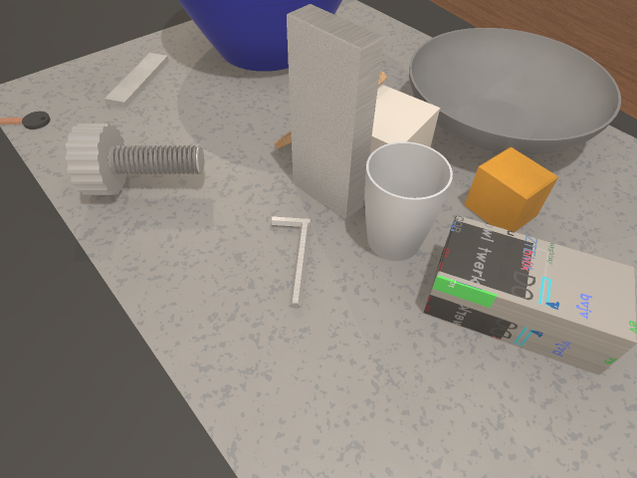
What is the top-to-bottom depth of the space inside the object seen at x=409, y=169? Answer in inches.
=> 2.2
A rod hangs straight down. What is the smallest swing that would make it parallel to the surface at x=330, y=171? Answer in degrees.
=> 0
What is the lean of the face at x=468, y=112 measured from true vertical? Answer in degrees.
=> 90
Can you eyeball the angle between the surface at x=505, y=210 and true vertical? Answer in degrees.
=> 0
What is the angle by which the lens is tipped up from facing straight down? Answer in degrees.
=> 40
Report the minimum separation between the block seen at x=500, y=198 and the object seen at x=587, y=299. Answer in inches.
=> 1.2
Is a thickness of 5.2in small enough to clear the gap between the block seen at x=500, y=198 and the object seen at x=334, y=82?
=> no
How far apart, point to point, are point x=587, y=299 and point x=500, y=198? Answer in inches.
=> 3.4
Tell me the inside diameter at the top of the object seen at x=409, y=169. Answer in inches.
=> 1.8
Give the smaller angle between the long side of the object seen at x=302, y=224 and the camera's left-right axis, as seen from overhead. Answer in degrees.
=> 86
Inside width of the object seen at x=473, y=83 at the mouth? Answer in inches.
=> 6.0
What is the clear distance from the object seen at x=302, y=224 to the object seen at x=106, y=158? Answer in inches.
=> 2.3
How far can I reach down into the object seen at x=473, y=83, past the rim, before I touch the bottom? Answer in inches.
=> 1.6
